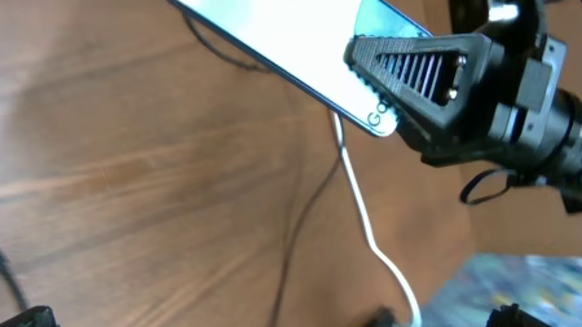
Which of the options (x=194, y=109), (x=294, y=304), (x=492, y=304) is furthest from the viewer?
(x=492, y=304)

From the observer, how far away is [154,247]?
453mm

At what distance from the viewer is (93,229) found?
0.409m

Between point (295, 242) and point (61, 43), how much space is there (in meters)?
0.385

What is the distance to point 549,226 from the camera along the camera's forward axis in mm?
919

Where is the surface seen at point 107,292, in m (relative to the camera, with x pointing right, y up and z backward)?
(-0.186, -0.132, -0.411)

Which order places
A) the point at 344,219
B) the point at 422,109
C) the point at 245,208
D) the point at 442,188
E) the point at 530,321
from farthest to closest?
the point at 442,188 > the point at 344,219 > the point at 245,208 > the point at 422,109 > the point at 530,321

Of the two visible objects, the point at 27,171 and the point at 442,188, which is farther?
the point at 442,188

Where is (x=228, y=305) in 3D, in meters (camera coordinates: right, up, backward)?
(-0.078, -0.177, -0.510)

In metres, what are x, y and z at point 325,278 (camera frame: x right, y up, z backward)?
(0.052, -0.176, -0.640)

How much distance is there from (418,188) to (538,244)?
0.325m

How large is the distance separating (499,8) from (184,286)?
40.0 cm

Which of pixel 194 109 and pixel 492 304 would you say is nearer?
pixel 194 109

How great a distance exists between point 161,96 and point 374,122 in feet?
0.987

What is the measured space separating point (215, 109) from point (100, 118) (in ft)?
0.487

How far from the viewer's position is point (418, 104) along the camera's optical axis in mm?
247

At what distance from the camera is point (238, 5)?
0.803ft

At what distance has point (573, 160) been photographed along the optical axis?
0.263m

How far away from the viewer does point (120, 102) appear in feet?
1.465

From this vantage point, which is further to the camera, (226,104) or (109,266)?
(226,104)

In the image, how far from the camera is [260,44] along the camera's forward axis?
0.248 m

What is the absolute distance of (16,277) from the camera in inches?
14.03

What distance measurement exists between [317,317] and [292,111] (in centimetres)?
30.8
